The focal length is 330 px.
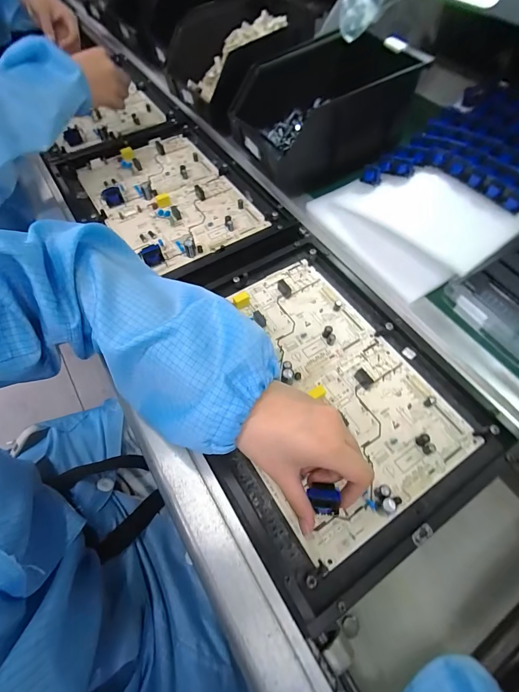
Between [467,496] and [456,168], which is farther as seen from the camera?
[456,168]

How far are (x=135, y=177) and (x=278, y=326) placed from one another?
37.0cm

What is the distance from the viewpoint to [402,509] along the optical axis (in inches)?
11.67

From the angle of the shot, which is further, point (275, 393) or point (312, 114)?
point (312, 114)

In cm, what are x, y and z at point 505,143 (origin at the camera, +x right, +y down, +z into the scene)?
(31.5, -25.9, 42.6)

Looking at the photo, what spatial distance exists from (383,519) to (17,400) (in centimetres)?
126.4

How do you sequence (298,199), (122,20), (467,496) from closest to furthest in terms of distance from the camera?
1. (467,496)
2. (298,199)
3. (122,20)

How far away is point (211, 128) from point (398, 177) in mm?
344

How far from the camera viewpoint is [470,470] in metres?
0.313

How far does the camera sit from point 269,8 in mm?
567

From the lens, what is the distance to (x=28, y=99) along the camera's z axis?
0.420 m

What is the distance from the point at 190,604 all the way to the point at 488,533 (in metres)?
0.350

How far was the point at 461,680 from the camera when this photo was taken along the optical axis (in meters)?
0.201

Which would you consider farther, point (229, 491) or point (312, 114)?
point (312, 114)

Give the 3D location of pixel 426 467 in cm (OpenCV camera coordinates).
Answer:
(15.7, 11.4, 31.5)

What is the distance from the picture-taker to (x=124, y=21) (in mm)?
675

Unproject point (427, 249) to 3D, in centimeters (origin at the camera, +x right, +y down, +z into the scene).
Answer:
(20.3, -11.6, 40.4)

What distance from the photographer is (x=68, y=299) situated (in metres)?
0.263

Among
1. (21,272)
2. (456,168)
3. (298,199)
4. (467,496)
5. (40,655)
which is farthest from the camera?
(298,199)

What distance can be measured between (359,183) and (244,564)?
0.476m

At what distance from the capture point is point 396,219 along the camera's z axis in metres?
0.427

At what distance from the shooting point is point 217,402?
228mm

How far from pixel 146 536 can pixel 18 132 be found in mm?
536
